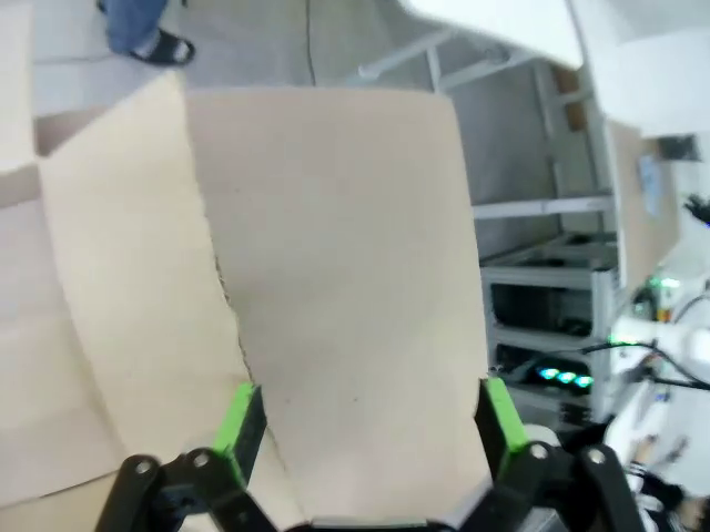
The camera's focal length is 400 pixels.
* **less depth (the spot at column 516, row 311 vs the spot at column 342, row 120):** The spot at column 342, row 120.
* **which farther the spot at column 227, row 62 vs the spot at column 292, row 106:** The spot at column 227, row 62.
* **the spot at column 636, row 351 or the spot at column 449, row 354 in front:** The spot at column 449, row 354.
* **the spot at column 405, row 268 depth:** 17.6 inches.
* **the spot at column 342, row 120 / the spot at column 636, row 351 distance:** 54.0 inches.
